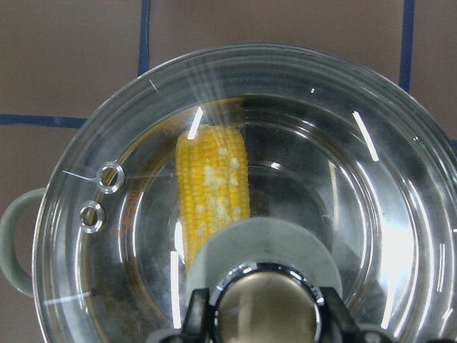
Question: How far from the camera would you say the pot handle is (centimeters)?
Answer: About 21.1 centimetres from the camera.

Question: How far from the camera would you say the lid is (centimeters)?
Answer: About 22.8 centimetres from the camera.

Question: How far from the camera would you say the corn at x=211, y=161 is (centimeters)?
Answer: About 22.5 centimetres from the camera.

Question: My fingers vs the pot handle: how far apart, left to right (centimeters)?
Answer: My estimate is 14.5 centimetres left.

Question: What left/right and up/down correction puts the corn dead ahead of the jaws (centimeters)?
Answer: Approximately 2.9 centimetres left and 6.2 centimetres up.

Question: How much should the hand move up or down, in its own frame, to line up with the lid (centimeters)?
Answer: Approximately 7.9 centimetres up.

